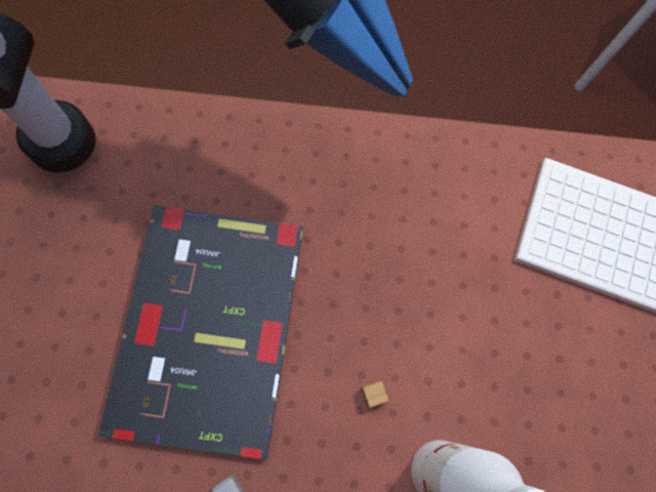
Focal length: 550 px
From the cube located at column 374, row 395 to the book located at column 205, row 334 it is 18.2cm.
The distance between the lens and the cube located at column 374, row 395 is 55.0cm.
The 3D distance between the spot at column 290, row 457 and the spot at column 415, row 39 comes to 134.8cm.
Of the spot at column 278, row 36 and the book located at column 205, row 334, the one nearer the lens is the book located at column 205, row 334.
From where the picture was taken, the spot at column 415, row 39 is about 158.9cm away.
From the look of it, the spot at column 377, row 306 is 59.6cm from the camera.
